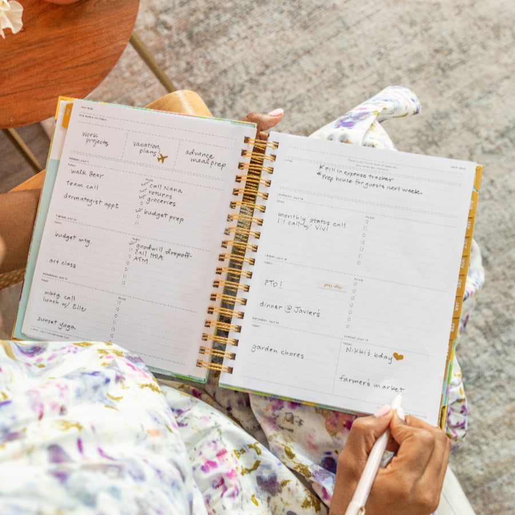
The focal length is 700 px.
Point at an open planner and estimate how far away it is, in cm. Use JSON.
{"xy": [253, 256], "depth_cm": 57.6}
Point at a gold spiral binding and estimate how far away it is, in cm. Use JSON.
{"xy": [238, 254], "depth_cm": 59.1}
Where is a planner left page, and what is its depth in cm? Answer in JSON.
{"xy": [133, 233], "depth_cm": 59.4}
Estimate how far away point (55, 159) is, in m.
0.614
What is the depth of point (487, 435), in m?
0.793
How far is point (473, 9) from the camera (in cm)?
85.3
